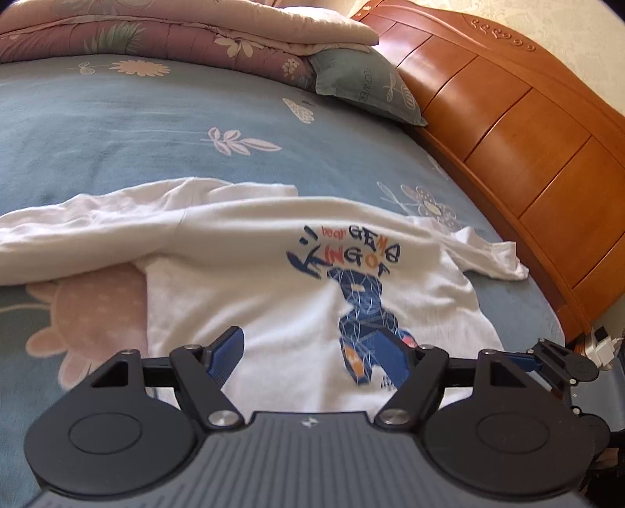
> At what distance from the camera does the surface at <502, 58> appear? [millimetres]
671 millimetres
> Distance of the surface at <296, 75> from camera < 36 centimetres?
No
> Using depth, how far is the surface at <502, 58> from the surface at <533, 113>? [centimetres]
28 centimetres
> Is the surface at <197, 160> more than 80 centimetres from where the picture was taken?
No
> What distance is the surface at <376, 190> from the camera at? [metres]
0.49 metres
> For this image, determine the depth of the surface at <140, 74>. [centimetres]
44 centimetres
